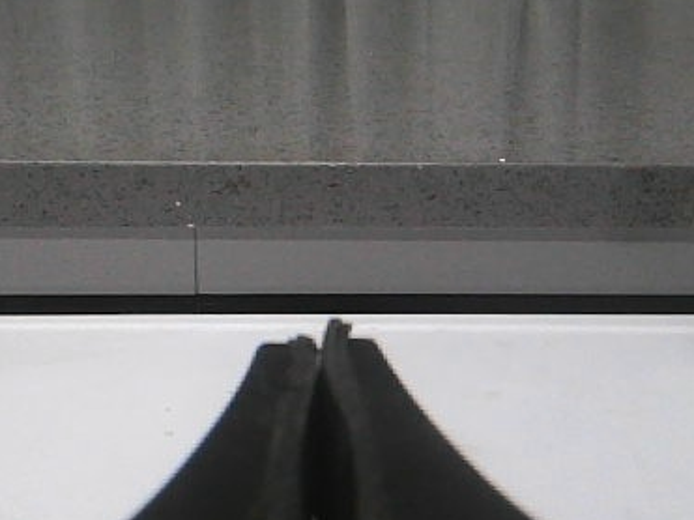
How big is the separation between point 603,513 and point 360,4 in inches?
27.69

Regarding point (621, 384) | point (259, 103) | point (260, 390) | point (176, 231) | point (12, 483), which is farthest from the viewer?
point (259, 103)

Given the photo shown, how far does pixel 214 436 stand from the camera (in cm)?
9.4

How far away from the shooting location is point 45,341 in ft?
1.710

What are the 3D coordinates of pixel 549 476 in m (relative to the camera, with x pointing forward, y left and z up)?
(0.426, -0.090, -0.096)

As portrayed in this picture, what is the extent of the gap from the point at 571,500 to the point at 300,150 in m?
0.238

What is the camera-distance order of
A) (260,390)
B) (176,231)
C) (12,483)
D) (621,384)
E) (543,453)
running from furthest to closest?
(176,231) → (621,384) → (543,453) → (12,483) → (260,390)

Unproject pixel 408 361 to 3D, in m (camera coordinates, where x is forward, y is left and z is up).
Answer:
(0.509, -0.034, -0.055)

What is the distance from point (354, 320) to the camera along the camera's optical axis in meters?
0.551

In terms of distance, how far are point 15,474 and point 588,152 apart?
1.135 ft

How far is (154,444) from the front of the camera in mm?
438

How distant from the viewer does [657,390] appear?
0.488m

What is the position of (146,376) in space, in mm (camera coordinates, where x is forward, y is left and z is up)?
(490, 106, -62)

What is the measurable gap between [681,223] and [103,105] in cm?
37.5

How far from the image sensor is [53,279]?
547 millimetres

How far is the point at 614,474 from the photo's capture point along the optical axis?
42.8cm

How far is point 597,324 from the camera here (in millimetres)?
550

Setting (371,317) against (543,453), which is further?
(371,317)

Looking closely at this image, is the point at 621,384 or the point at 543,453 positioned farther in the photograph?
the point at 621,384

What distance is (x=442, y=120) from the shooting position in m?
0.590

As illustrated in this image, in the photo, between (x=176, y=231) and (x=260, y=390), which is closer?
(x=260, y=390)

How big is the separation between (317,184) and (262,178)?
0.031 metres

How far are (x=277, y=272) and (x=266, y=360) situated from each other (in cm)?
43.8
